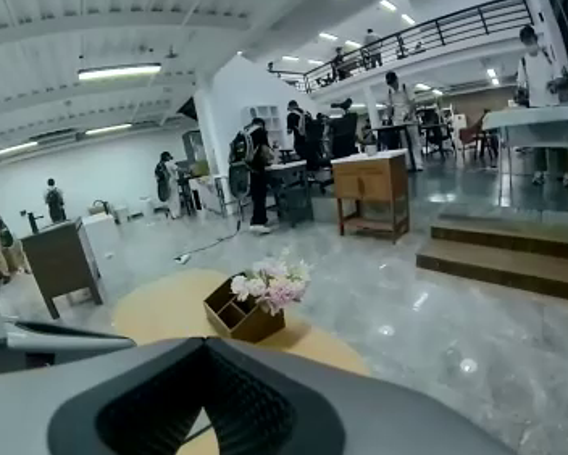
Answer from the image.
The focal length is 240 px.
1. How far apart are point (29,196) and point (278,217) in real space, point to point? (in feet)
~15.6 ft
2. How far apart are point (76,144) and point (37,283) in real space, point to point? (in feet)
~12.0 ft
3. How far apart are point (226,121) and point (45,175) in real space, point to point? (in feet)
~12.3 ft
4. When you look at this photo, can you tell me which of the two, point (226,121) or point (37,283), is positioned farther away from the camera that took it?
point (226,121)
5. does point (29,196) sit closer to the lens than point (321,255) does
no
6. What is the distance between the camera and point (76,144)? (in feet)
~11.1 ft
